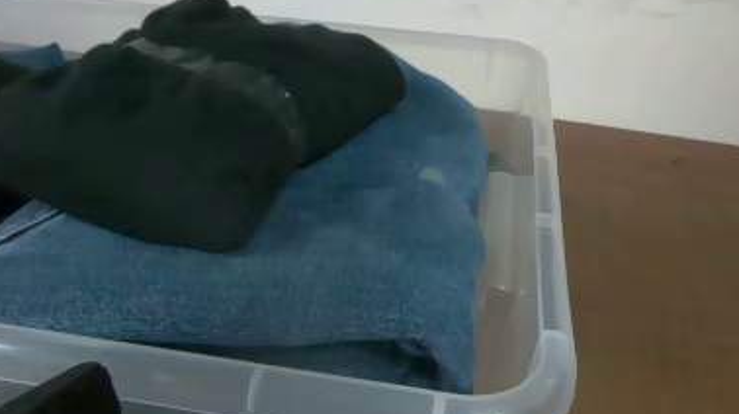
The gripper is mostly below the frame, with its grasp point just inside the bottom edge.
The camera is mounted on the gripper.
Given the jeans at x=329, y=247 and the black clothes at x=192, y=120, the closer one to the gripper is the jeans.
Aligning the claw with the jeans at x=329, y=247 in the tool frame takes 0.030 m to the left and 0.039 m down.
